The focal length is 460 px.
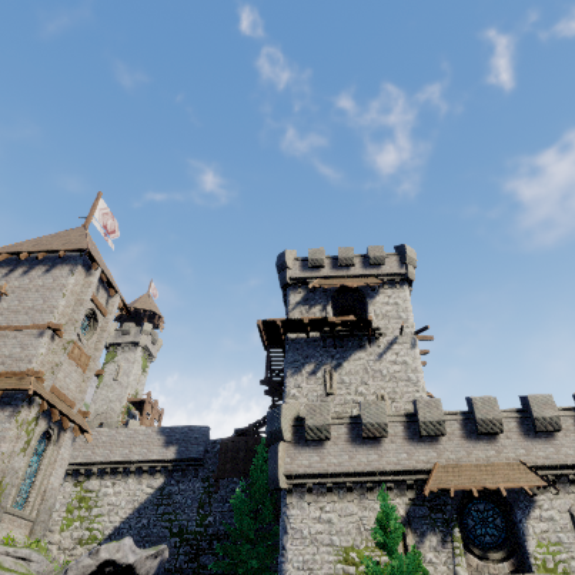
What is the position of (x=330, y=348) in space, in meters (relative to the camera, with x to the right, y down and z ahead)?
(3.38, 4.39, 34.50)

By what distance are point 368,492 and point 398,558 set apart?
18.7 ft

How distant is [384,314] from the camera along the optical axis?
35.6m

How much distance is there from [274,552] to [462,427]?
15.3 meters

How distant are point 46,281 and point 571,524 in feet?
103

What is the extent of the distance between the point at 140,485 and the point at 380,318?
22.6 meters

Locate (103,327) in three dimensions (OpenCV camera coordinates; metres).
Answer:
(-12.20, 2.48, 32.71)

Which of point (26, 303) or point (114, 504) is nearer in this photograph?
point (26, 303)

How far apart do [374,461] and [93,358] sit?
1881 cm

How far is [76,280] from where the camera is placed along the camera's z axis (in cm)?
3005

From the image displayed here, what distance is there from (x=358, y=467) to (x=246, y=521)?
9685 millimetres

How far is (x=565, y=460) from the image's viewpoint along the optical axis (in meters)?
23.1

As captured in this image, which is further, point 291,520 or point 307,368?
point 307,368

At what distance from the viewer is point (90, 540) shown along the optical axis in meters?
37.1

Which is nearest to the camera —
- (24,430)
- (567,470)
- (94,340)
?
(567,470)

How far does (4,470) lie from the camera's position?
78.9 feet

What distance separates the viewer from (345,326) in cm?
3437

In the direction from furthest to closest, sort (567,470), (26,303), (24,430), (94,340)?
(94,340) → (26,303) → (24,430) → (567,470)

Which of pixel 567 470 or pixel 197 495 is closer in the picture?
pixel 567 470

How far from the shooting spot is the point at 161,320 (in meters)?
77.5

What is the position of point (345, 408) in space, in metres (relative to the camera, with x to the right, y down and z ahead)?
(4.16, 8.03, 31.92)

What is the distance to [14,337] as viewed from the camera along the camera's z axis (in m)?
27.6

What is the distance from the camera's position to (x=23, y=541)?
25.3 m
